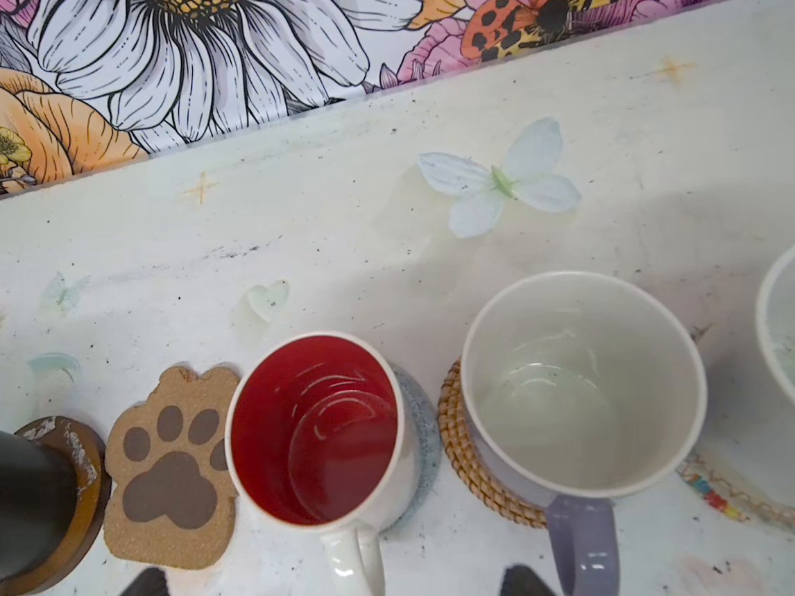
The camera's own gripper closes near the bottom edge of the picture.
The lavender cup located at <583, 384>, left or right of the fingertips, and how much, in cm? No need to be exact. Spell it out.
thirteen centimetres to the right
How far should you strafe to line up with the woven tan coaster located at <455, 455>, in cm? No need to be exact. Spell it out.
seven centimetres to the right
The lavender cup located at <583, 384> — how far ahead of the fingertips along the approach axis, in cm? No need to be exact. Spell it out.
fifteen centimetres
By how much should the gripper move forward to bring its tips level with the woven tan coaster located at <455, 455>, in cm? No need to be exact. Spell it out.
fourteen centimetres
How far forward along the approach axis does the red-inside cup located at <314, 426> sit relative to the gripper's fingertips, in cm? No need to be exact. Spell it out.
sixteen centimetres
